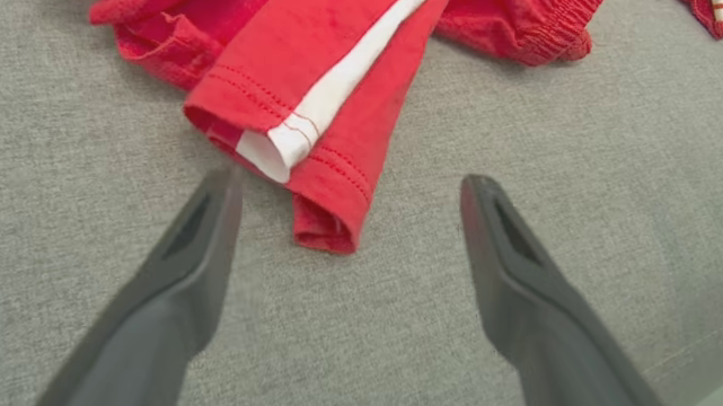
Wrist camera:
distance from camera to the spot at x=423, y=333 (cm)?
Answer: Around 20.2 centimeters
What distance is the spot at x=353, y=70 from the camera at (cm)?
Answer: Around 18.7 centimeters
Which one is closer to the lens, the spot at x=243, y=5 or the spot at x=36, y=149, in this image?
Answer: The spot at x=36, y=149
